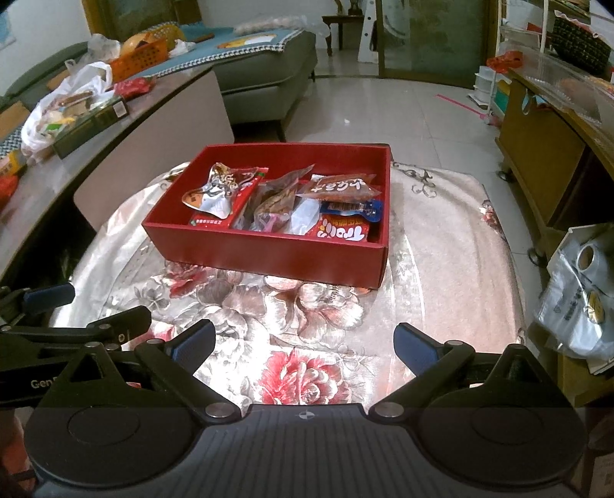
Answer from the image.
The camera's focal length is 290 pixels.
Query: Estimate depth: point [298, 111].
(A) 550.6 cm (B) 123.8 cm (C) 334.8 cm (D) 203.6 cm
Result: B
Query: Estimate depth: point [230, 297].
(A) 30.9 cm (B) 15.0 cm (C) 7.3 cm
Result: A
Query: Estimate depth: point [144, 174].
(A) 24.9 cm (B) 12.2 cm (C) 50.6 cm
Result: C
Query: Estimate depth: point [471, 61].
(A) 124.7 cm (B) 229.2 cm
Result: A
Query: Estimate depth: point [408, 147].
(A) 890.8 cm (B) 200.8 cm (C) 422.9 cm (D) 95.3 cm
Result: D
